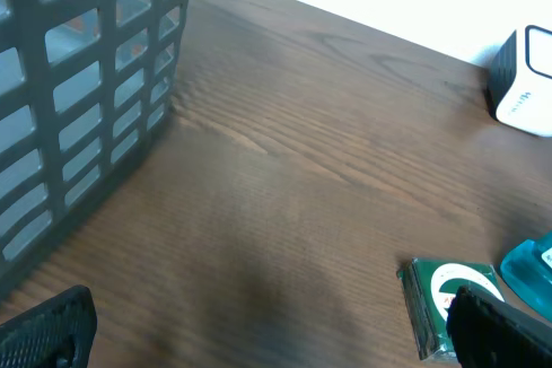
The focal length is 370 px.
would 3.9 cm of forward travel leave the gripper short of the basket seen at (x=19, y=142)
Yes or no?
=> yes
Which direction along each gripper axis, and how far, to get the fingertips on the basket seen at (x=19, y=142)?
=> left: 90 mm, then up: 25 mm, then forward: 52 mm
